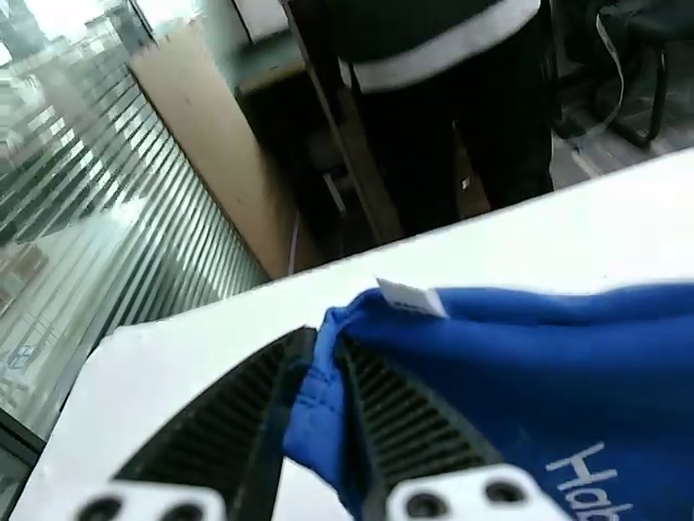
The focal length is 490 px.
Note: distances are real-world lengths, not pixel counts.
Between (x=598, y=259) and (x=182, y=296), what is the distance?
3.373 ft

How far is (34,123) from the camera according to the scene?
988 millimetres

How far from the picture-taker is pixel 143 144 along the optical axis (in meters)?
1.33

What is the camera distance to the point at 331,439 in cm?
10.7

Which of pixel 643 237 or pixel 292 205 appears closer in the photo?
pixel 643 237

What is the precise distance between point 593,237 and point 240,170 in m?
1.46

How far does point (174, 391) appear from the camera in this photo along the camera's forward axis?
576 mm

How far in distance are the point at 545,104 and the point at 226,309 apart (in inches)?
35.42

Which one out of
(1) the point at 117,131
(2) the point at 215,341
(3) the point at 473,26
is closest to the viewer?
(2) the point at 215,341

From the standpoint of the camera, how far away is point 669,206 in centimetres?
52.0

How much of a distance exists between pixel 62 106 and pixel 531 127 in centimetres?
106.2

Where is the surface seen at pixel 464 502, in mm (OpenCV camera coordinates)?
(17, 35, 72)

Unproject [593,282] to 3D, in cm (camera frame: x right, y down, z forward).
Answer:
(24.2, 2.1, 48.2)

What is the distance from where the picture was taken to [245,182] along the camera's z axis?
1812mm

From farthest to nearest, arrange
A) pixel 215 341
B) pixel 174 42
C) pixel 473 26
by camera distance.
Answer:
1. pixel 174 42
2. pixel 473 26
3. pixel 215 341

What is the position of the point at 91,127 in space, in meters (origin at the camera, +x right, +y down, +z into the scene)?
(-0.598, -0.314, 1.155)

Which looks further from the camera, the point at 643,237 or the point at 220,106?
the point at 220,106

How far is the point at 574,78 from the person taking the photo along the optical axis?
6.981 feet

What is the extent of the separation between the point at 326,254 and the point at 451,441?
6.759ft

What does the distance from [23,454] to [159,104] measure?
1040 millimetres

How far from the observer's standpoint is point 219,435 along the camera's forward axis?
0.09 meters

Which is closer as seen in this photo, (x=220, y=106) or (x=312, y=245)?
(x=220, y=106)

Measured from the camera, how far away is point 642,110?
1907 mm
